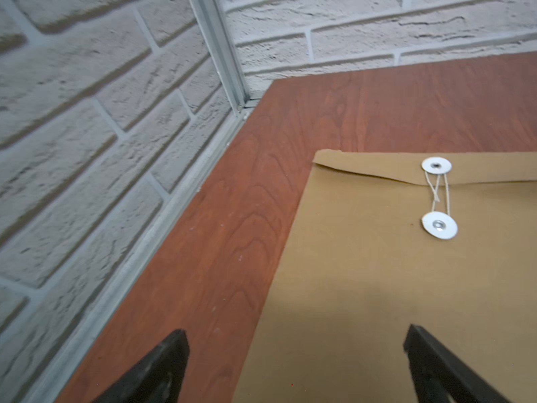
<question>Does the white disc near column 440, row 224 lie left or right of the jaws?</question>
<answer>It's right for the white disc near column 440, row 224.</answer>
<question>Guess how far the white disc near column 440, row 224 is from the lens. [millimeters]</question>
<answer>Estimated at 176 millimeters.</answer>
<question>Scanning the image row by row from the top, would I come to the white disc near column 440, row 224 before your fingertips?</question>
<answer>Yes.</answer>
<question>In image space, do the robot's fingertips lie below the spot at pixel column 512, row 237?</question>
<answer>Yes.</answer>
